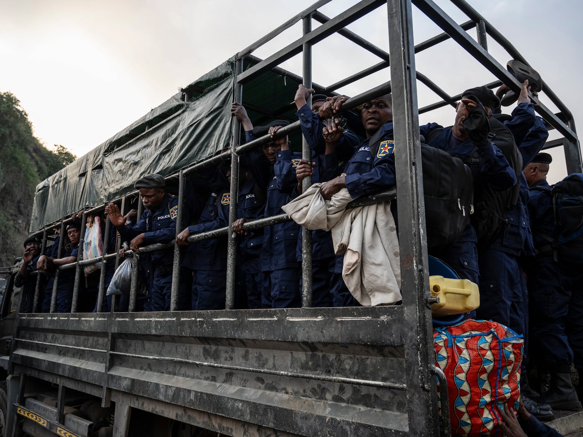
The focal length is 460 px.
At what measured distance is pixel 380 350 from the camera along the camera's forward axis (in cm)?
153

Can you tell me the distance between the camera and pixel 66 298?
482 centimetres

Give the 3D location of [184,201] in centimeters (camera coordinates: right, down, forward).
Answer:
(-85, -14, 363)

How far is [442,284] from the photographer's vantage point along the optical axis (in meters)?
1.60

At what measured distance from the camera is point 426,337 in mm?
1433

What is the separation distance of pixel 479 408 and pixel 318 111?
147cm

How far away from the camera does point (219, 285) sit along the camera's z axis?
10.9ft

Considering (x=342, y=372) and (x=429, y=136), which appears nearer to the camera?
(x=342, y=372)

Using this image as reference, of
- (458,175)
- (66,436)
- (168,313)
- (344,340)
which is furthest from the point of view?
(66,436)

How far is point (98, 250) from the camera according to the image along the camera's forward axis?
13.2ft

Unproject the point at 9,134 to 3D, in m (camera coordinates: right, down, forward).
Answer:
(-13.33, -3.97, 21.50)

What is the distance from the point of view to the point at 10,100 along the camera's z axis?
2225 cm

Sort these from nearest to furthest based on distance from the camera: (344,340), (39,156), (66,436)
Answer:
(344,340) → (66,436) → (39,156)

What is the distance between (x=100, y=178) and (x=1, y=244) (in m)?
18.2

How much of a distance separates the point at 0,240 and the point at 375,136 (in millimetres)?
21277

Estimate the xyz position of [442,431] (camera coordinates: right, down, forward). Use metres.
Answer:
(0.46, 0.65, 1.39)

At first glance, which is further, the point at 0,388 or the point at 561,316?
the point at 0,388

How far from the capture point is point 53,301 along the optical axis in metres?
4.35

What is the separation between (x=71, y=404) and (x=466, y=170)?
3.36 m

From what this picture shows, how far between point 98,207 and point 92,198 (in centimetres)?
31

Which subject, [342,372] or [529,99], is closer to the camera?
[342,372]

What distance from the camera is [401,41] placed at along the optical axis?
5.57ft

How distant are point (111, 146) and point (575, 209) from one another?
388 cm
